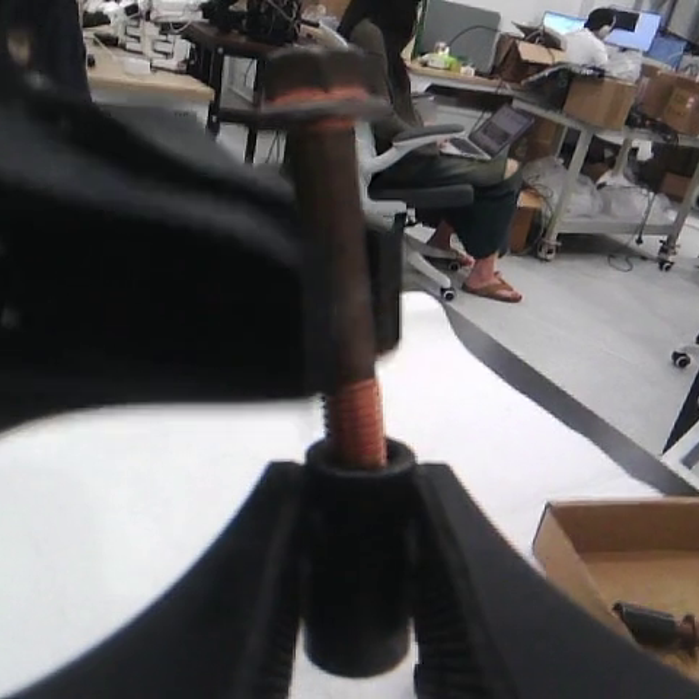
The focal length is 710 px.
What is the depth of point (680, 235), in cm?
408.5
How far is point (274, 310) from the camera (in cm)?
10.1
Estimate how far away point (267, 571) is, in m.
0.083
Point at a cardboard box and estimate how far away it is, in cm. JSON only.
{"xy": [597, 101], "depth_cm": 346.5}
